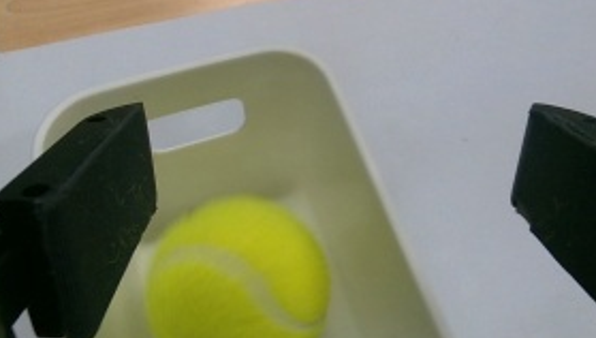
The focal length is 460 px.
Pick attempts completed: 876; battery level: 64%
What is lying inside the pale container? A tennis ball
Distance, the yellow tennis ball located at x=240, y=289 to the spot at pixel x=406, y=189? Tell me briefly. Straight line: 12.5 centimeters.
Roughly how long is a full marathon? About 42.2 kilometres
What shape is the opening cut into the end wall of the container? A long slot with rounded ends
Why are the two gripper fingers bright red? They aren't red; the gripper fingers are black.
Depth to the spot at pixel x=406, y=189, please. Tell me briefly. Its depth is about 24.7 centimeters.
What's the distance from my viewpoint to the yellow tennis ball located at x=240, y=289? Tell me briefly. Estimated at 15.3 centimeters.
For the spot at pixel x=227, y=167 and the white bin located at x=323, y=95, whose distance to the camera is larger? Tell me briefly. My answer is the spot at pixel x=227, y=167.
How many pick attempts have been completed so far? 876 pick attempts have been completed.
